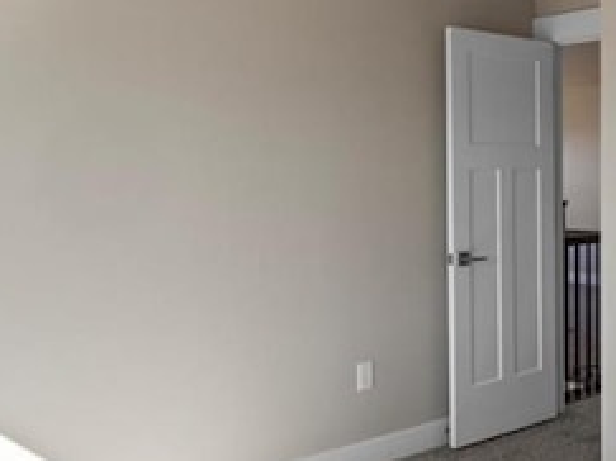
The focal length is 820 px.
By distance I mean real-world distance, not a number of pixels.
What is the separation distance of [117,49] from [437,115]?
64.1 inches

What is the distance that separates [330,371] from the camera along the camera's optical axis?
3.72 m

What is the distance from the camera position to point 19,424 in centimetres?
295

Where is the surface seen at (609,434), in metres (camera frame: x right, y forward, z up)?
(1.23, 3.26, -0.83)

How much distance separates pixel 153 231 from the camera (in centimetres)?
320

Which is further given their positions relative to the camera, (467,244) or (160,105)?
(467,244)

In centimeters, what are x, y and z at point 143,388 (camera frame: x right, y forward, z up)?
(-59, 321, -58)

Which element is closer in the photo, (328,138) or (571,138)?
(328,138)

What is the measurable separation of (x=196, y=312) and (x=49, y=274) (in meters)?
0.59

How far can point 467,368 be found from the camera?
4000 millimetres

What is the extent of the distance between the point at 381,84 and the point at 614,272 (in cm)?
138

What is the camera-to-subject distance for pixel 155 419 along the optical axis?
128 inches

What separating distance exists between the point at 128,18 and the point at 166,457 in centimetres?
164

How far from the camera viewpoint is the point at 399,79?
387 cm

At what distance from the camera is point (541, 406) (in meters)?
4.33

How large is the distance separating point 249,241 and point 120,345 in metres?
0.65

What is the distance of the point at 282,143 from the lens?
138 inches

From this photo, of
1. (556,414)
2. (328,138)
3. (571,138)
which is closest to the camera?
(328,138)

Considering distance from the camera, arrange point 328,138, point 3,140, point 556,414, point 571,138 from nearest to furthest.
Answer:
1. point 3,140
2. point 328,138
3. point 556,414
4. point 571,138

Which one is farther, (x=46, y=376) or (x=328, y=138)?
(x=328, y=138)

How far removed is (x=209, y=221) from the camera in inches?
131

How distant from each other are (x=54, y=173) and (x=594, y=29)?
9.17ft

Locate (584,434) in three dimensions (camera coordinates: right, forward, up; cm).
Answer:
(141, 409, -103)
